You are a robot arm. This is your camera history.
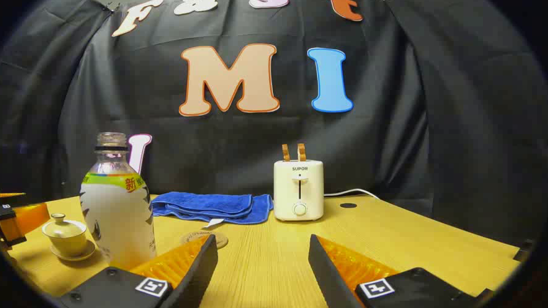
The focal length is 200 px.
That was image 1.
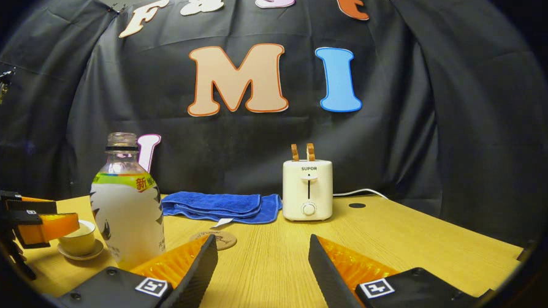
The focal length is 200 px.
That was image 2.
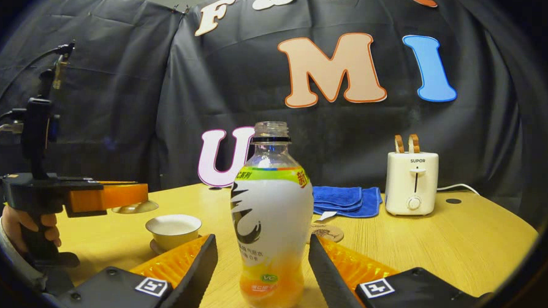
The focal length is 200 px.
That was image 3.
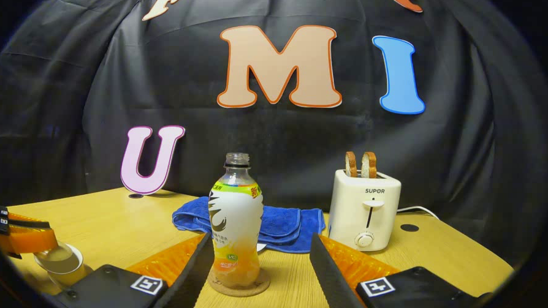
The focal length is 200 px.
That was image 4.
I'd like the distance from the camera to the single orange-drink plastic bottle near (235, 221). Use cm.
16.7
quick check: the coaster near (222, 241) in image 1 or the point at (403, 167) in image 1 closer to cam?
coaster near (222, 241) in image 1
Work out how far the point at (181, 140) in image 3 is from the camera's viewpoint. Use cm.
83.4
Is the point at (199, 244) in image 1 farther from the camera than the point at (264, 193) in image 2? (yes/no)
No
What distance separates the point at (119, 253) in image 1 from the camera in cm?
8.2
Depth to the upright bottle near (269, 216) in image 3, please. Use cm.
10.6
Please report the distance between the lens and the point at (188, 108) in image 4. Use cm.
53.4
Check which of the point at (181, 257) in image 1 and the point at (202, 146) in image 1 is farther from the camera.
point at (202, 146) in image 1
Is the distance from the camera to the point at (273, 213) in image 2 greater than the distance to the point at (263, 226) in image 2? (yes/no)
Yes
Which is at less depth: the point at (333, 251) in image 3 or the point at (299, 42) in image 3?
point at (333, 251) in image 3
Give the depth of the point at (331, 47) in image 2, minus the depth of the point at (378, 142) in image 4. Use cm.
11.9
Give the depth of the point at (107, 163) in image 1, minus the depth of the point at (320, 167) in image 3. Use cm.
-50.3
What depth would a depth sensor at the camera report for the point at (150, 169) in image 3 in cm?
87.6
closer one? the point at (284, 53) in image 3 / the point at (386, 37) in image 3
point at (386, 37) in image 3
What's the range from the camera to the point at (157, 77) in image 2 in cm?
58.7
